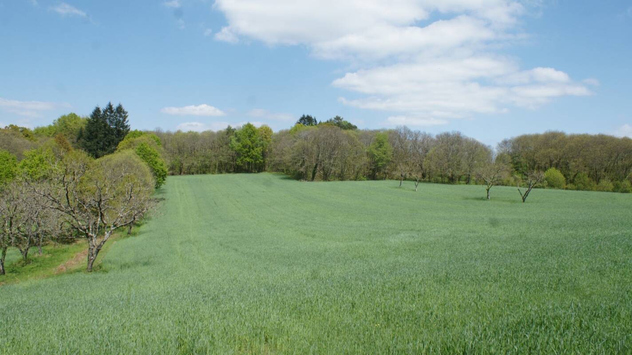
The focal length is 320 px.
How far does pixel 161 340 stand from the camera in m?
4.70

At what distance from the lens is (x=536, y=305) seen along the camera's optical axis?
214 inches

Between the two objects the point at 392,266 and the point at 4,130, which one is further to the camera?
the point at 4,130

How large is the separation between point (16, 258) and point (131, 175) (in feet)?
32.3

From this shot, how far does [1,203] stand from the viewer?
2091 cm

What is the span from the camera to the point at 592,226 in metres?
20.6

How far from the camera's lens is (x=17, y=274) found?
2011 centimetres

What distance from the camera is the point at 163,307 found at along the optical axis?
715 centimetres

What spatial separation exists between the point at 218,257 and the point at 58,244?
61.9ft

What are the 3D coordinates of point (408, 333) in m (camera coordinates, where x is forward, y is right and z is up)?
(4.61, 1.32, -2.22)

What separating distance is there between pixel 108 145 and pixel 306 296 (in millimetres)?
76009

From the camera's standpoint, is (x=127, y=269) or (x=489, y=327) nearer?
(x=489, y=327)

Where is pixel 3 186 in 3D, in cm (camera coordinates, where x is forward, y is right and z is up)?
(2723, -2627, -76)

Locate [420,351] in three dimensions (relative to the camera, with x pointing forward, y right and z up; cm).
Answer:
(397, 129, -214)

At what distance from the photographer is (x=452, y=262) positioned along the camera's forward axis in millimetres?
11727

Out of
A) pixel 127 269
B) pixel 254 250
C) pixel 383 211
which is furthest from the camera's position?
pixel 383 211

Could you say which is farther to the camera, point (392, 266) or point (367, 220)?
point (367, 220)

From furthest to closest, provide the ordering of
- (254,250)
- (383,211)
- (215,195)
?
1. (215,195)
2. (383,211)
3. (254,250)

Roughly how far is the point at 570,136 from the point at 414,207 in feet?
172

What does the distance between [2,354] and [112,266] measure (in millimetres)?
16722

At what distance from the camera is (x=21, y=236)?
21547 millimetres

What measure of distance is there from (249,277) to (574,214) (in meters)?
32.2

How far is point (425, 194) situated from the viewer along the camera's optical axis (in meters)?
54.5
